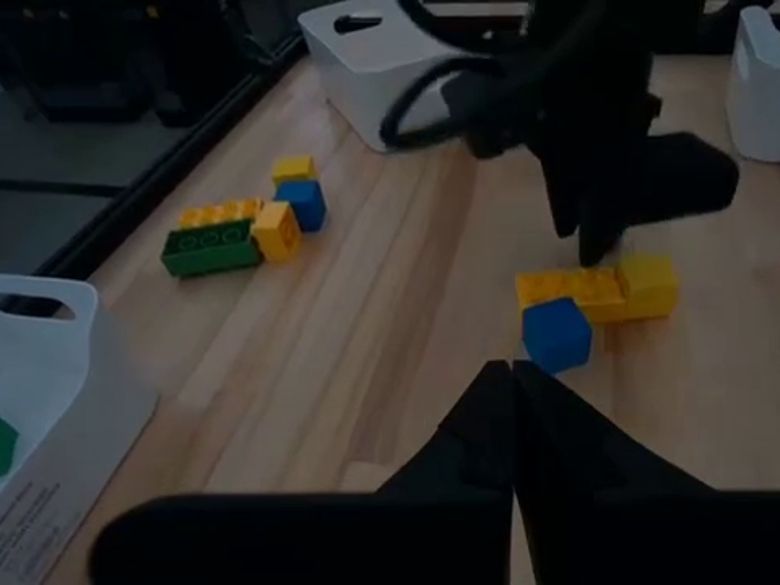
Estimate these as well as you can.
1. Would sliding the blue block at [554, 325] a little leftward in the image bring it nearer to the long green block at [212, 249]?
yes
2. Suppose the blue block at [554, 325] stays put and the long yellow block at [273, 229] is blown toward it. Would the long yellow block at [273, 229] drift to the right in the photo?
yes
